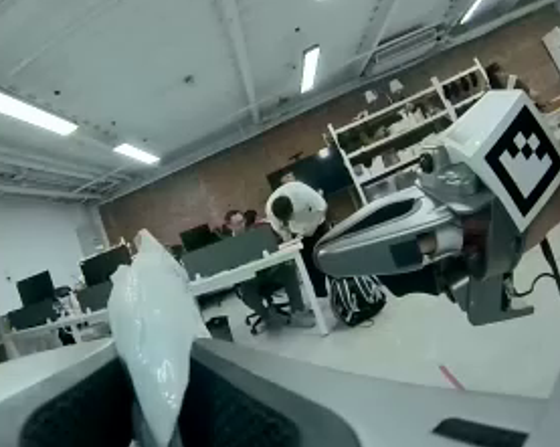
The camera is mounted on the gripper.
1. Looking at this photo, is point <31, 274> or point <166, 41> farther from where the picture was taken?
point <31, 274>
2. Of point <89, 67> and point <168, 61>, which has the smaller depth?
point <89, 67>
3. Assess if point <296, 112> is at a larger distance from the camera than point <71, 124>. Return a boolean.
true
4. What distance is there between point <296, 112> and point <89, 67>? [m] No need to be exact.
approximately 3.7 m
